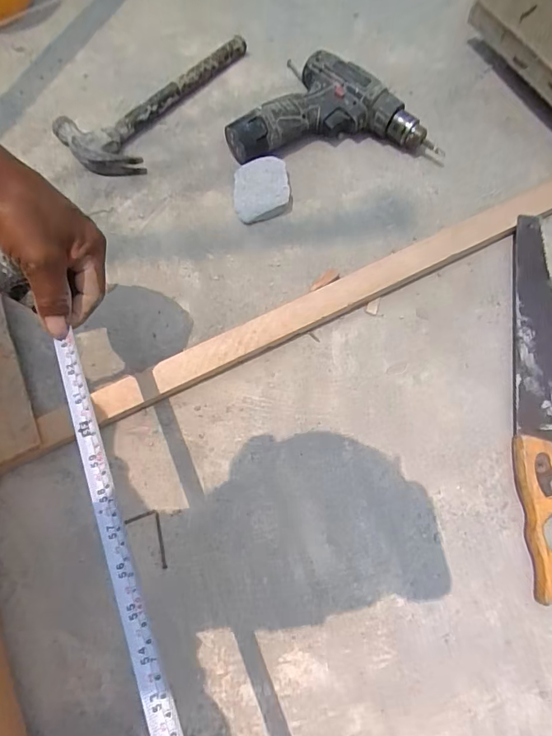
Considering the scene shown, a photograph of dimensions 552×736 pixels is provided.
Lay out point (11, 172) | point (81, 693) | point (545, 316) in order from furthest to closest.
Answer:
point (545, 316)
point (81, 693)
point (11, 172)

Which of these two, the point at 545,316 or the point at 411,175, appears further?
the point at 411,175

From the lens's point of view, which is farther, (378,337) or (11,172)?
(378,337)

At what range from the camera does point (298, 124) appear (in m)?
0.557

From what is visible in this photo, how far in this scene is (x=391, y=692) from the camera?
39.0 cm

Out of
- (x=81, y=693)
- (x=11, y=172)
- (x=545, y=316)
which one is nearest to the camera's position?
(x=11, y=172)

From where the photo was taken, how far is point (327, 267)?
0.532 metres

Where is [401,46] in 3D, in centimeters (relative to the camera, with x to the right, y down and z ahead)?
(17.8, -45.5, 63.4)

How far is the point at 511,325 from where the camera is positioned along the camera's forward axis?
0.492 m

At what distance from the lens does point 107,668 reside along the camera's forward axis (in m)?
0.398

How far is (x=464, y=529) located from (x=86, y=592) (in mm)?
367

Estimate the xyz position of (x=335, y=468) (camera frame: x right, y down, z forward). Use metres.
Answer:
(0.060, 0.102, 0.454)

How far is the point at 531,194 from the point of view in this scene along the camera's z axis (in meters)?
0.543

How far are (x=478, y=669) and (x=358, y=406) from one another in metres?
0.256

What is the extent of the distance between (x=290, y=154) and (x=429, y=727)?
0.627 meters

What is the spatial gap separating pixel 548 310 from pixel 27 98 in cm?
72.6

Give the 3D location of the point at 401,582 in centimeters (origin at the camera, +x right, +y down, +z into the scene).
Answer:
(11.8, 20.1, 41.9)

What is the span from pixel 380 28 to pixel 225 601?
72.2cm

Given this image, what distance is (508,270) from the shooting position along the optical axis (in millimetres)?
514

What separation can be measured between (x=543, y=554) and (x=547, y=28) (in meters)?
0.585

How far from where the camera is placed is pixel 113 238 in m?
0.546

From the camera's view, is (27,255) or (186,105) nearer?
(27,255)

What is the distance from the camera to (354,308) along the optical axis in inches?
19.99
